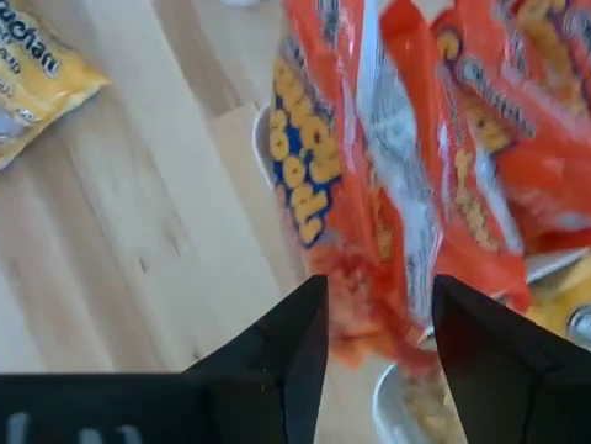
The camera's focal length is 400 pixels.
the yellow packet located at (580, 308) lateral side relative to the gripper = right
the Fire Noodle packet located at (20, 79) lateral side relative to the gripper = left
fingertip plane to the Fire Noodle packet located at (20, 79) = 6.8 inches
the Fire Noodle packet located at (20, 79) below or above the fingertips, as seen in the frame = above
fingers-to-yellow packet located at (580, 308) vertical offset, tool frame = 1.9 inches down
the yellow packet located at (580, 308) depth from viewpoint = 7.4 inches
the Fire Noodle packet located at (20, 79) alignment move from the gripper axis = 8.6 inches left, 2.1 inches up
